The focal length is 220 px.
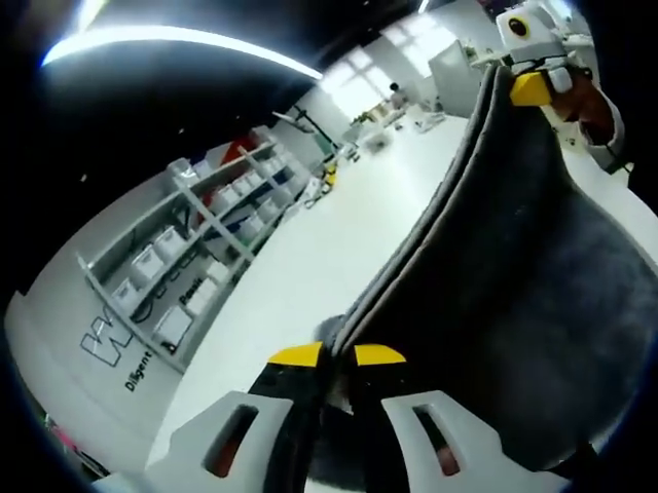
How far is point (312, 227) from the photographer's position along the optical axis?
0.754 meters

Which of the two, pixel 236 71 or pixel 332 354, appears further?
pixel 236 71

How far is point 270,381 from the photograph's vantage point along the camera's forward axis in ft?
0.228

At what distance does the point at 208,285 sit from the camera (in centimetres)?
212.9

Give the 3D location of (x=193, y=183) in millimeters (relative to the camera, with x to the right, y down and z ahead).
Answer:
(-1727, -782, 2239)

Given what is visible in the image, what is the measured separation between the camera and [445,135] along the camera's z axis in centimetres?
50.3

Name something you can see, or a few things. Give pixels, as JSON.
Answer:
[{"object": "dark grey terry towel", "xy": [536, 257]}]

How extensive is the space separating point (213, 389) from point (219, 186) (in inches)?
140.37

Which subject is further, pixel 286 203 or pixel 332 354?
pixel 286 203

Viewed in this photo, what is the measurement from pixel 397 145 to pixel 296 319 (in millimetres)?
771

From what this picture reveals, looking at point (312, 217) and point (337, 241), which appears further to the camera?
point (312, 217)

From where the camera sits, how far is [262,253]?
3.717 ft

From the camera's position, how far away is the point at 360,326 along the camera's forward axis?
0.105 meters

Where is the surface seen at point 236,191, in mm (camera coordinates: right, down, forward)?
(-1356, -774, 2817)

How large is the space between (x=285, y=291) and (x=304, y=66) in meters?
4.597

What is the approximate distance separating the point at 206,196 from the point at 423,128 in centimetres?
324.3

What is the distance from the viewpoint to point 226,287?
2.629 metres

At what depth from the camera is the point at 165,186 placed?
7.936ft
